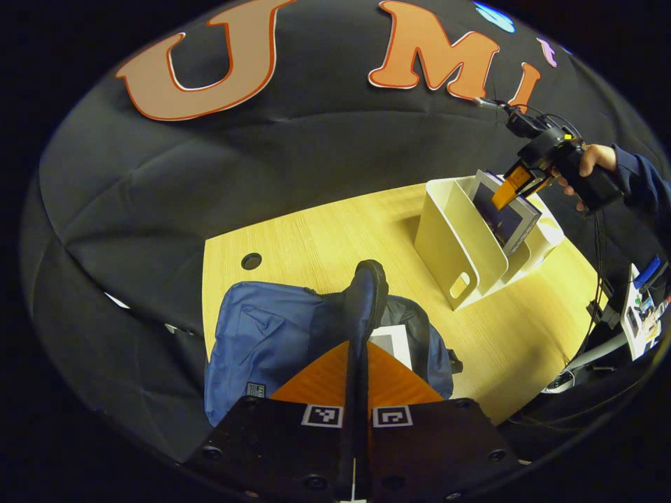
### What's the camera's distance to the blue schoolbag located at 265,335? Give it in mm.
Approx. 329 mm.

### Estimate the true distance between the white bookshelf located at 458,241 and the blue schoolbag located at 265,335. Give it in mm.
Approx. 382 mm.

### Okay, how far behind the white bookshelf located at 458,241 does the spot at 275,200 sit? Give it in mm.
Approx. 217 mm.

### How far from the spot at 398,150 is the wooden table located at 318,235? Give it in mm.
Approx. 346 mm.

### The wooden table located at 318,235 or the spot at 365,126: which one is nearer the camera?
The spot at 365,126.

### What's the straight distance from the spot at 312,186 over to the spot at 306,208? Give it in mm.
Approx. 98 mm.

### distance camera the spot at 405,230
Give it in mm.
Approx. 597 mm.

